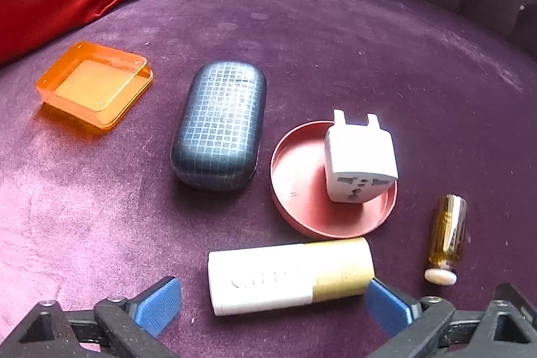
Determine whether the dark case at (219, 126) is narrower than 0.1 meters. Yes
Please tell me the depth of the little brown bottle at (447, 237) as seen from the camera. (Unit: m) About 0.166 meters
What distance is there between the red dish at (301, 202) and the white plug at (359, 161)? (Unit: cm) About 4.2 centimeters
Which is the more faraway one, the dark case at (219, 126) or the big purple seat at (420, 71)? The big purple seat
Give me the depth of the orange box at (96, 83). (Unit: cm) About 19.3 centimeters
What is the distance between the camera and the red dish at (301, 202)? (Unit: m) About 0.178 meters
